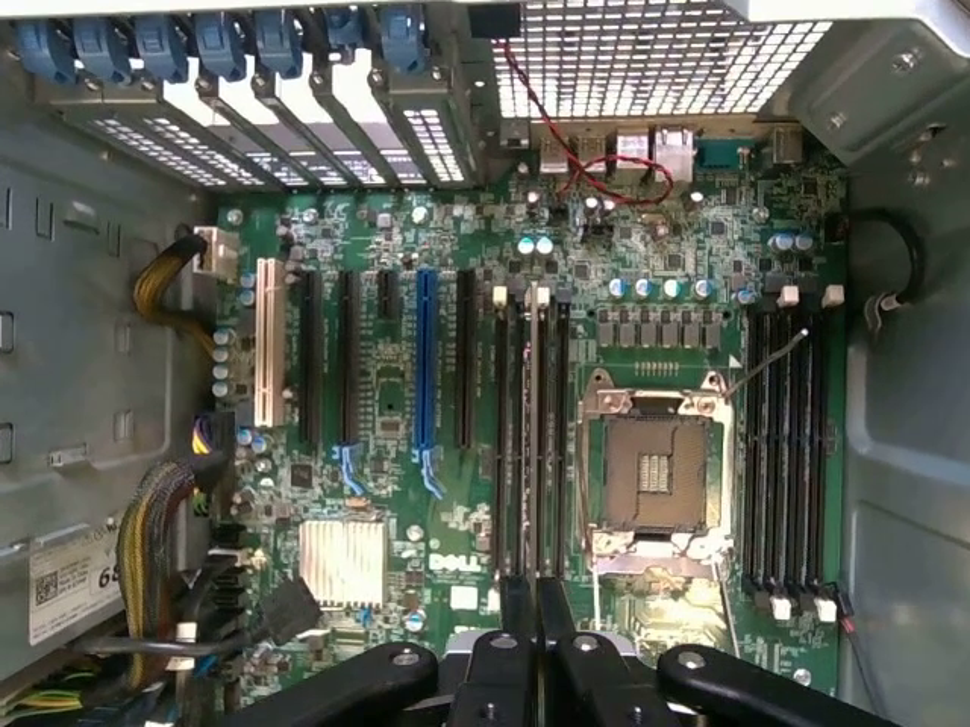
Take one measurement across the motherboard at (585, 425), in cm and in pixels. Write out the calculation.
Physical size ~ 30.5 cm
Edge pixels: (236, 431), (841, 421)
Apparent size = sqrt((841 - 236)**2 + (431 - 421)**2) = 605 px
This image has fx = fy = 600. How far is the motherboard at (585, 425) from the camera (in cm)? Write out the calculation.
Depth = focal length * physical size / apparent size = 600 * 30.5 / 605 = 30.2 cm
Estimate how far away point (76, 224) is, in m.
0.233
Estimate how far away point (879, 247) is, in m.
0.264
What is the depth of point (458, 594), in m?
0.309
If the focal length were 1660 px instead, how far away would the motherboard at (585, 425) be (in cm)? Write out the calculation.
Depth = focal length * physical size / apparent size = 1660 * 30.5 / 605 = 83.7 cm
